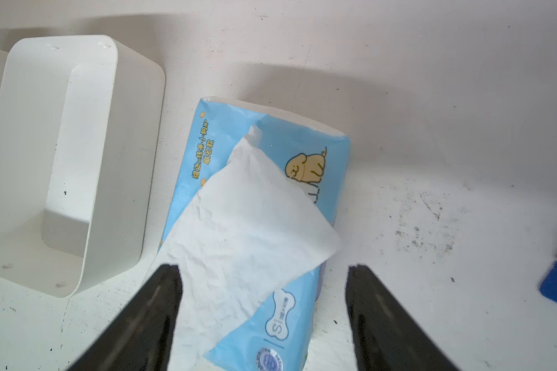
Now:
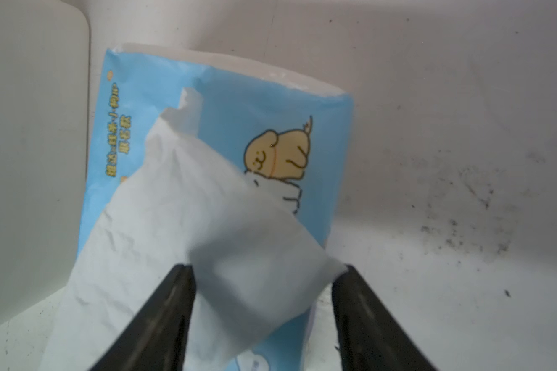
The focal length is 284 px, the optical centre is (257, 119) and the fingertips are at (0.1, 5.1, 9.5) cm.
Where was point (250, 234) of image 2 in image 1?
[287, 213]
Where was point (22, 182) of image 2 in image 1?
[119, 182]
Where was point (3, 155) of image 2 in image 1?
[113, 162]
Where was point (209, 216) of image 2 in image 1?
[262, 199]
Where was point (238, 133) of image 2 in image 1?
[282, 154]
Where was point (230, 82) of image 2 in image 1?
[278, 124]
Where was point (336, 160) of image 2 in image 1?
[340, 173]
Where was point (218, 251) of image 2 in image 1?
[269, 221]
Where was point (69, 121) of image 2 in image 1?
[148, 143]
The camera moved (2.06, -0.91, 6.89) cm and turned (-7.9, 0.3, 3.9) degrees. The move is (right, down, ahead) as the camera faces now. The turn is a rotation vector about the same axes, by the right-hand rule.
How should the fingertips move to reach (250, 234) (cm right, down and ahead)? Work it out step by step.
Same point in image 1: (287, 213)
Lens distortion: small
Corrected for the turn = (287, 213) rotated by (7.9, -0.3, -3.9) degrees = (289, 169)
Shift in y = 169 - 234 = -65 px
Pixels from centre = 169 - 119 = 50 px
Depth = (focal length × move down - pixels from centre × move ahead) / shift = (284 × (-0.91) - 50 × 6.89) / (-65) = (-258.44 - 344.5) / (-65) = -602.94 / (-65) = 9.3 cm
Right of the camera ≈ -0.3 cm
Down from the camera ≈ 3.5 cm
From the fingertips = (right, down, depth) - fingertips = (-0.3, 3.5, 9.3) - (0.1, 5.1, 9.5) = (-0.4, -1.6, -0.2) cm
Would closing now pinch that exact spot? maybe
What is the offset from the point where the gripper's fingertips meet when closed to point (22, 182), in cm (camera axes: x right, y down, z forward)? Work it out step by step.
Same point in image 1: (119, 182)
Lens distortion: small
Corrected for the turn = (119, 182) rotated by (7.9, -0.3, -3.9) degrees = (124, 151)
Shift in x = 124 - 22 = 102 px
Pixels from centre = 124 - 257 = -133 px
Depth = (focal length × move right - pixels from centre × move ahead) / shift = (284 × 2.06 - (-133) × 6.89) / 102 = (585.04 - (-916.37)) / 102 = 1501.41 / 102 = 14.7 cm
Right of the camera ≈ -12.3 cm
Down from the camera ≈ 3.1 cm
From the fingertips = (right, down, depth) - fingertips = (-12.3, 3.1, 14.7) - (0.1, 5.1, 9.5) = (-12.4, -2.0, 5.2) cm
Would closing now pinch that exact spot? no
